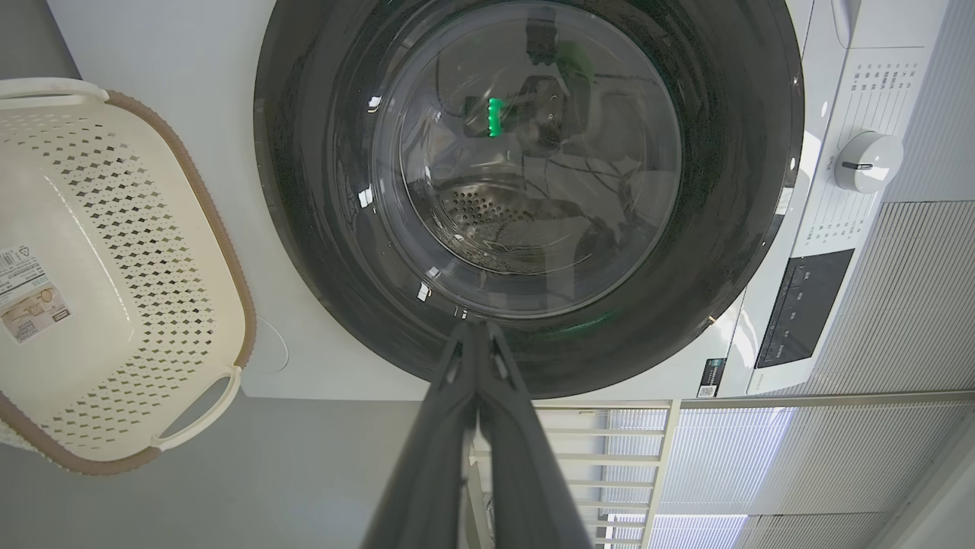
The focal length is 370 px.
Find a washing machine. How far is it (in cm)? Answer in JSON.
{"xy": [590, 172], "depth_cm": 35.3}
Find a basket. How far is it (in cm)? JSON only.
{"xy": [126, 309], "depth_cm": 39.4}
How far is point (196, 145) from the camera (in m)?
0.36
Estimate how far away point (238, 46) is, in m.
0.31
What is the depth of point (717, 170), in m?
0.29
